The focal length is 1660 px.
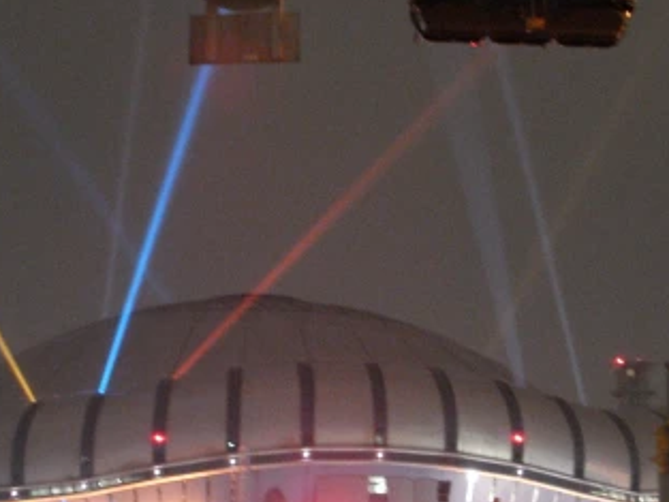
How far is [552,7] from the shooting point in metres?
8.81

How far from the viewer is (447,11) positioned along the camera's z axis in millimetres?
8921

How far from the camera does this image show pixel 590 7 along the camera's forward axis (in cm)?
882

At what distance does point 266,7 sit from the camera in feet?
30.7
